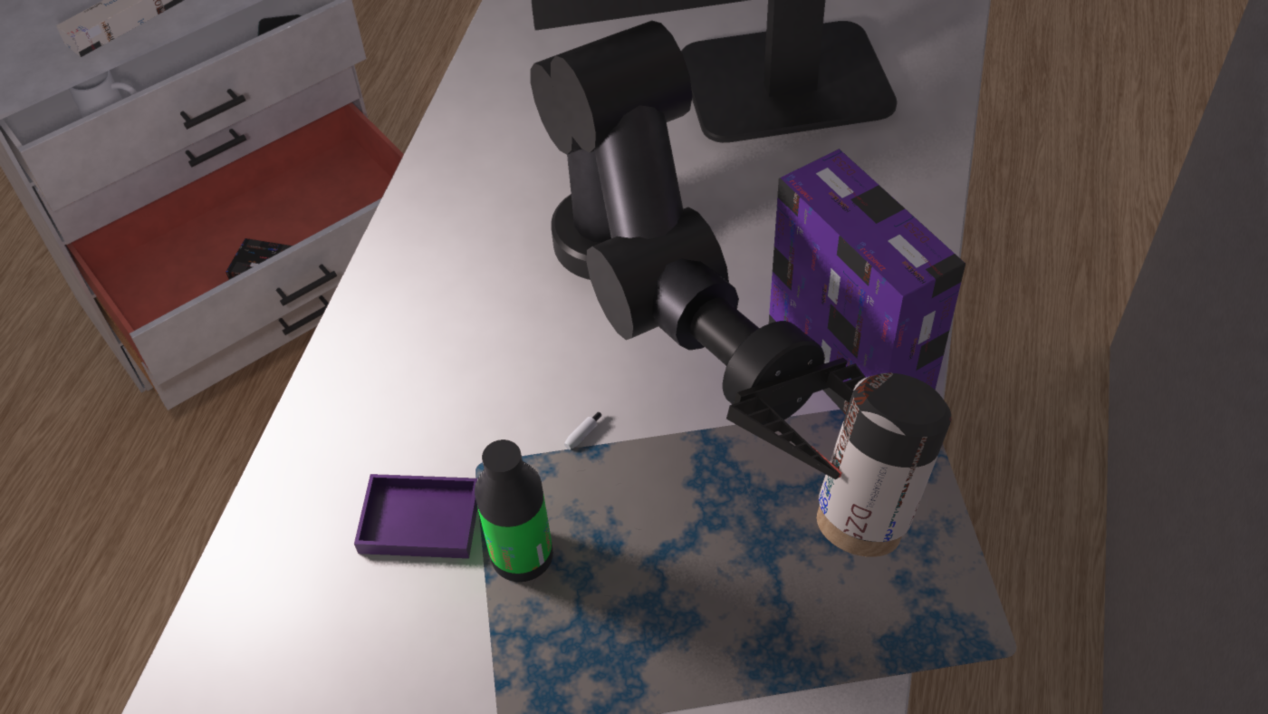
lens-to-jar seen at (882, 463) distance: 0.894 m
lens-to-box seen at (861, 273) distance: 1.037 m
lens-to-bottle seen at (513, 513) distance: 1.004 m
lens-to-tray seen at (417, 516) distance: 1.127 m
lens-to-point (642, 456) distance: 1.161 m
